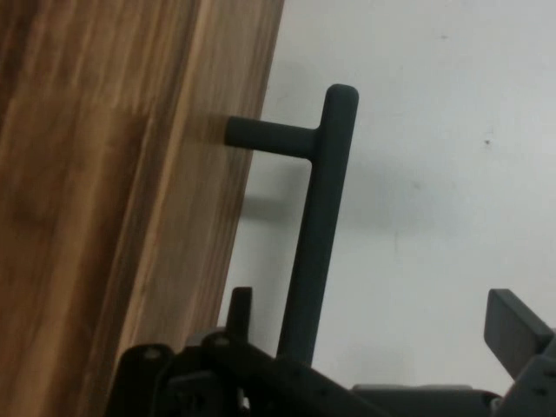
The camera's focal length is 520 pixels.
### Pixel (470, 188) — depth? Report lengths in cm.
Roughly 28.9 centimetres.

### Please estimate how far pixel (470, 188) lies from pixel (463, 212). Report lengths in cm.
Estimated: 1.4 centimetres.

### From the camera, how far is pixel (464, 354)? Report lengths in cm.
Roughly 27.3 centimetres from the viewpoint.

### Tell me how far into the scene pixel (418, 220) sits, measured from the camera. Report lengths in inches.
Pixel (418, 220) sits about 11.4 inches away.

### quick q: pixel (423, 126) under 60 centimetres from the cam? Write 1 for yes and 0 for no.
1

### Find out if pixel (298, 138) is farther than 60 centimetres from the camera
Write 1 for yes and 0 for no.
0

